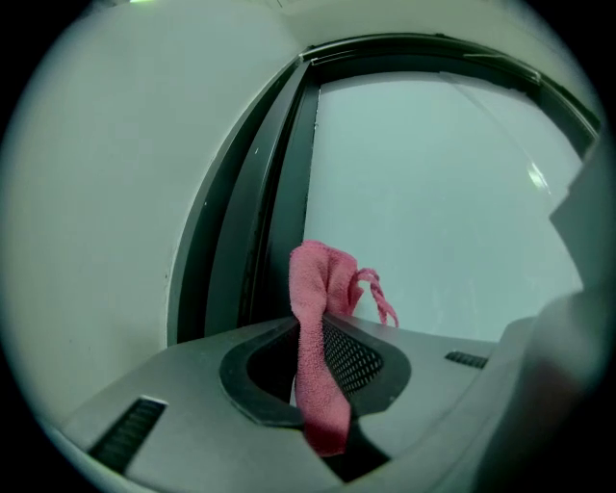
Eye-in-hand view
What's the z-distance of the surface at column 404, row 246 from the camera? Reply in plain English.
The distance from the camera to the surface at column 404, row 246 is 13cm.
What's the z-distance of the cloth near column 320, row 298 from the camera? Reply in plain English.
The distance from the camera to the cloth near column 320, row 298 is 10cm.
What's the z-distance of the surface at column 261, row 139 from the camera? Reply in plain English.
The distance from the camera to the surface at column 261, row 139 is 13cm.
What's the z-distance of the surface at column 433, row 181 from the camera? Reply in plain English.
The distance from the camera to the surface at column 433, row 181 is 13cm.
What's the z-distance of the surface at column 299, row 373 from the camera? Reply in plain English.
The distance from the camera to the surface at column 299, row 373 is 9cm.
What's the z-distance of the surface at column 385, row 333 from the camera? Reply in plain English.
The distance from the camera to the surface at column 385, row 333 is 6cm.
